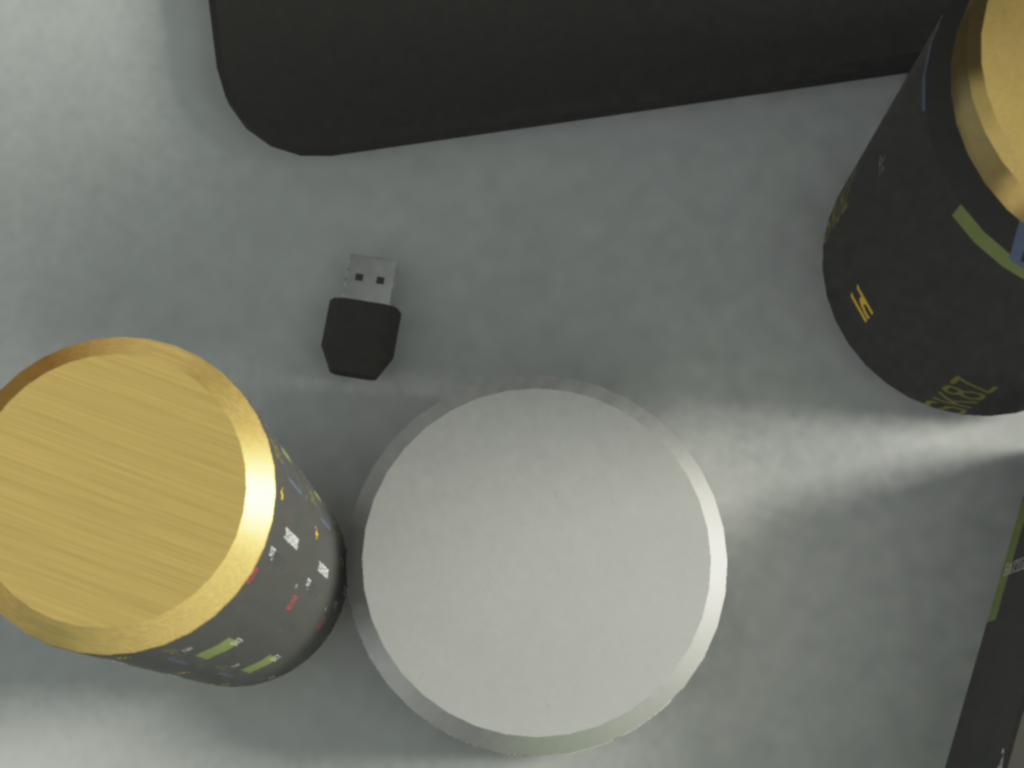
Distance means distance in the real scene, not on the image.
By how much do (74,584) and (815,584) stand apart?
7.74 inches

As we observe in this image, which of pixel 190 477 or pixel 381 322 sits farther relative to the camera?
pixel 381 322

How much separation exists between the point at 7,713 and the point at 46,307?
100mm

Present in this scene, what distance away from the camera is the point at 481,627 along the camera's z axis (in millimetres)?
365

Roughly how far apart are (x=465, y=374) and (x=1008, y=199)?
0.516 ft

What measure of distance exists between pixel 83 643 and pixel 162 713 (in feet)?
0.43

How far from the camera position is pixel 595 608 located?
36.6cm

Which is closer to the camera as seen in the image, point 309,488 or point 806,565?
point 309,488

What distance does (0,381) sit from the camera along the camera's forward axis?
0.41 meters

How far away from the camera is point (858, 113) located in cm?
42.8

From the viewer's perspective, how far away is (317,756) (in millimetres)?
393

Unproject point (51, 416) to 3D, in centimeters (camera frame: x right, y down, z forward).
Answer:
(-7.6, 0.5, 27.5)

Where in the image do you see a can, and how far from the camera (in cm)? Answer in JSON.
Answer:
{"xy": [536, 565], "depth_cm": 36.8}

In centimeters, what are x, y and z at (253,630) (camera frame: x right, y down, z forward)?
(-4.8, 4.6, 30.9)

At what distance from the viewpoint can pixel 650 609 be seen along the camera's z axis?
366mm

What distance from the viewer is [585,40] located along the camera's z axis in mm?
422

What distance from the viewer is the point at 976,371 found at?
1.205 ft

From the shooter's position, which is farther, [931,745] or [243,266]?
[243,266]
